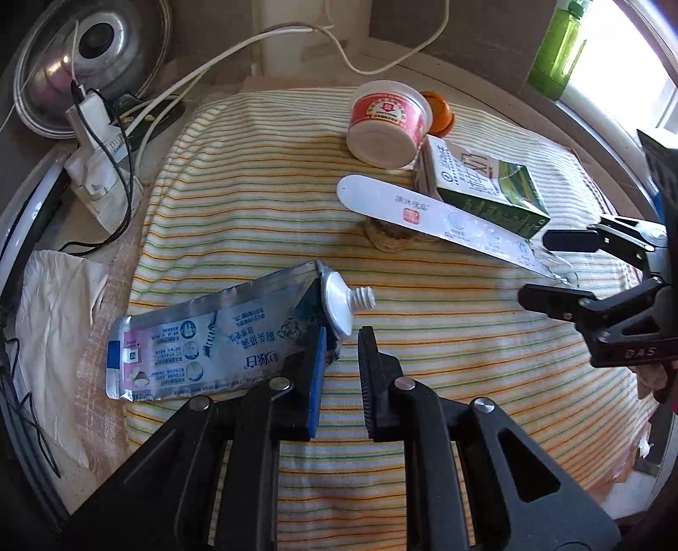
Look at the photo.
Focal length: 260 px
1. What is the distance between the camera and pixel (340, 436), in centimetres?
Maybe 11.6 cm.
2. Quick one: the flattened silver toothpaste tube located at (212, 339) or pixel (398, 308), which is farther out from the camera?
Pixel (398, 308) sits farther back.
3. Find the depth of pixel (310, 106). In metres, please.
Looks like 0.237 m.
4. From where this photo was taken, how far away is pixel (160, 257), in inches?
Pixel (160, 257) sits about 6.0 in away.
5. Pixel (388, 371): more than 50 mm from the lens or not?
yep
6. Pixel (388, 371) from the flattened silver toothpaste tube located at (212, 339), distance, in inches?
Looks like 3.5 in.
